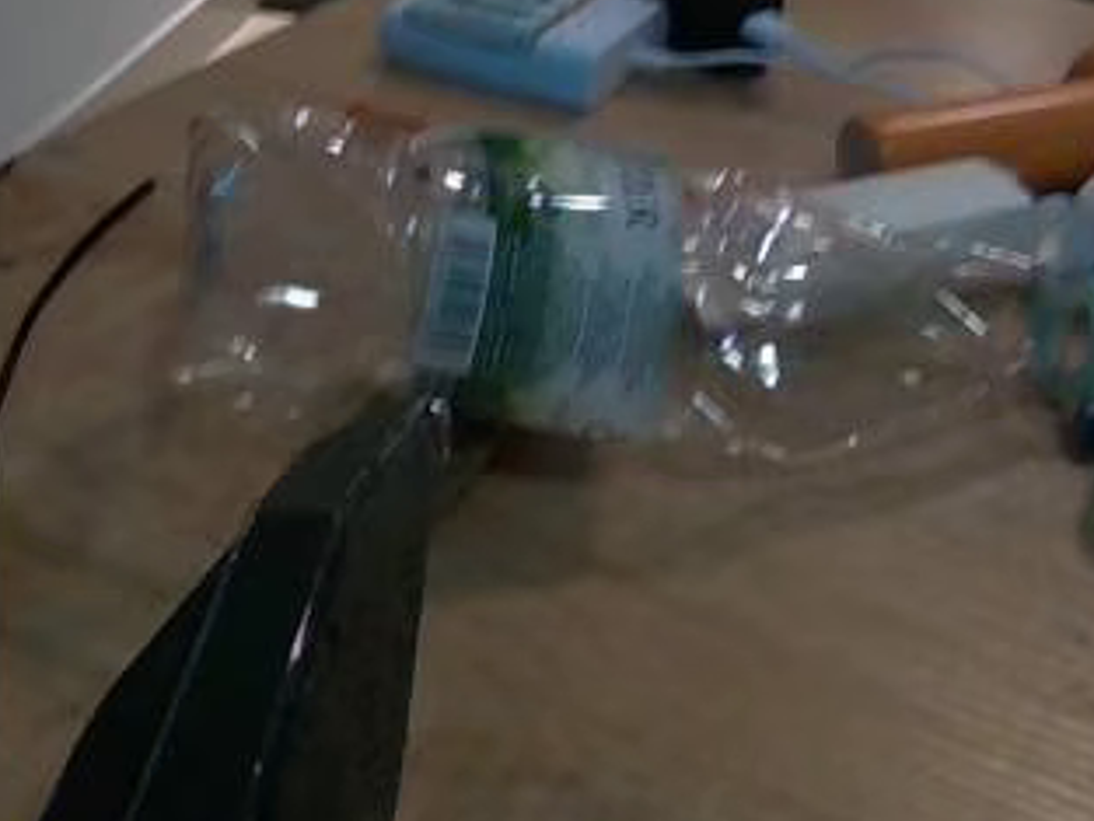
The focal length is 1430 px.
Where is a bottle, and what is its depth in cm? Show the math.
Location: (578, 288)
Opposite edges: (590, 438), (619, 156)
Size in the image = sqrt((619 - 590)**2 + (438 - 156)**2) = 283 px
Actual size ~ 5.8 cm
Depth = focal length * actual size / size in the image = 1430 * 5.8 / 283 = 29.3 cm
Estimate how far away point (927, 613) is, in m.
0.275
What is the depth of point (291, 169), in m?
0.269
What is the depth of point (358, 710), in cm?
8.5
